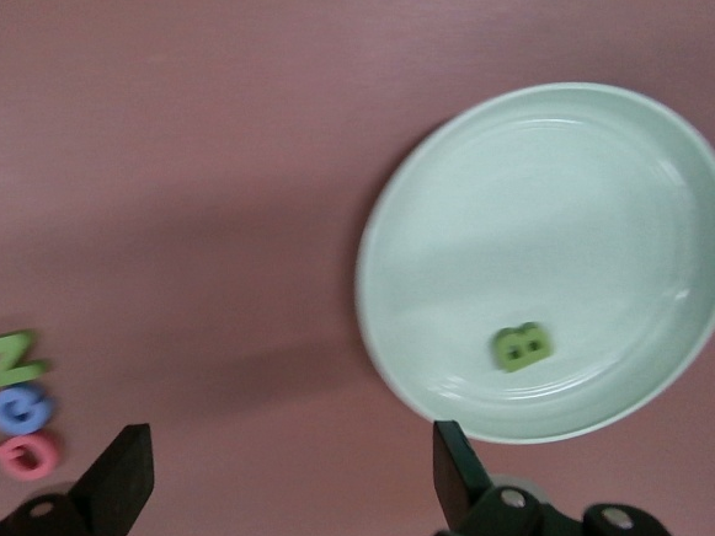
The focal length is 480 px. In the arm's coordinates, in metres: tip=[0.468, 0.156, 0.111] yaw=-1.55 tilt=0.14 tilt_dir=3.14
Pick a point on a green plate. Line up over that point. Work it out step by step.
Green plate: pixel (543, 261)
Going straight down, the gripper lands at: (303, 308)
Error right in the picture: about 0.137 m
Error up in the picture: about 0.027 m
Picture right, in the arm's axes = (cos(yaw), sin(yaw)) = (cos(-1.55), sin(-1.55)) = (0.021, -1.000)
Picture up, in the arm's axes = (-sin(yaw), cos(yaw)) = (1.000, 0.021)
Move = error right * picture right + error up * picture up = 0.137 * (0.021, -1.000) + 0.027 * (1.000, 0.021) = (0.030, -0.136) m
New position = tip + move = (0.468, 0.156) + (0.030, -0.136) = (0.498, 0.020) m
Distance to move = sqrt(0.030^2 + (-0.136)^2) = 0.139 m
Lined up before the move (within 0.02 m)? 0.139 >= 0.02, so no
